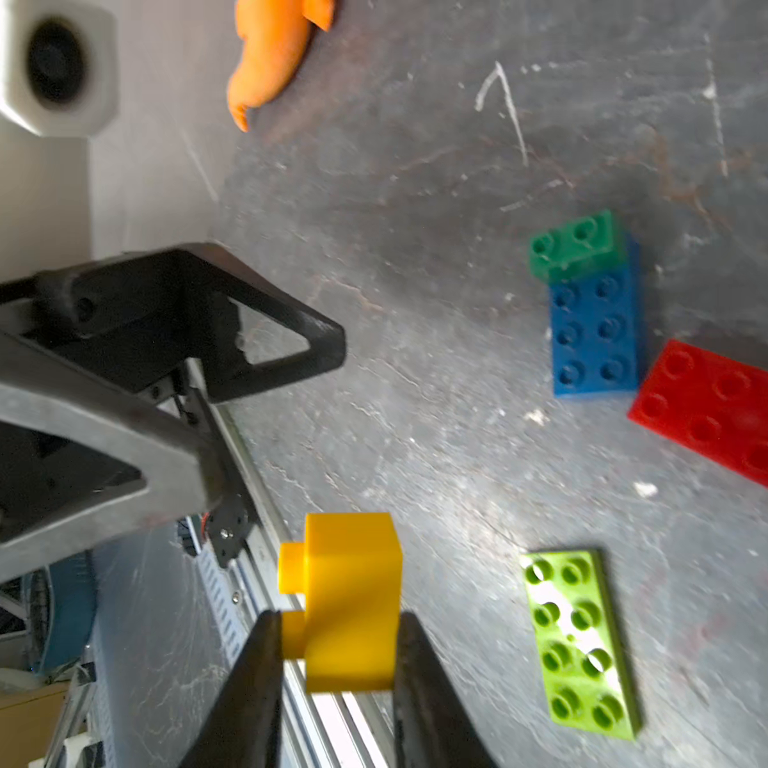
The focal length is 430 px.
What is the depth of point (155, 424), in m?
0.096
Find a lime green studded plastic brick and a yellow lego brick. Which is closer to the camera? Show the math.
Lime green studded plastic brick: pixel (587, 678), depth ≈ 17.6 cm
Yellow lego brick: pixel (344, 566), depth ≈ 8.4 cm
Depths: 8.4 < 17.6
Answer: yellow lego brick
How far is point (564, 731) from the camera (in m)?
0.188
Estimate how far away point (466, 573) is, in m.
0.231
